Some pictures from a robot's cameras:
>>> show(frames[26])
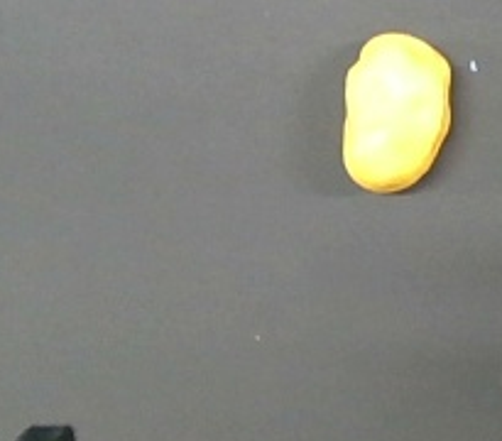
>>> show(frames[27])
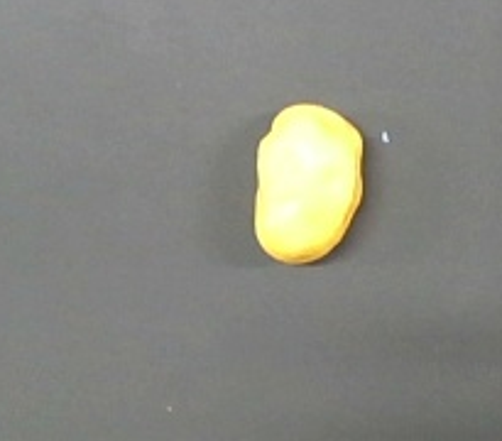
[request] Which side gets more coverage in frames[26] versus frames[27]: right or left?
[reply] left
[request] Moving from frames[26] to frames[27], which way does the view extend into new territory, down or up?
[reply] up
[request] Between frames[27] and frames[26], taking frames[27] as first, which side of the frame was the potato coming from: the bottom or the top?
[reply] the bottom
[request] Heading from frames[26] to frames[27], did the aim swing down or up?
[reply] up
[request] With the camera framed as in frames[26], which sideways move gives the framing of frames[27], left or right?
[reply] right
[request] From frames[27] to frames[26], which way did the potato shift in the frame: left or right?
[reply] right
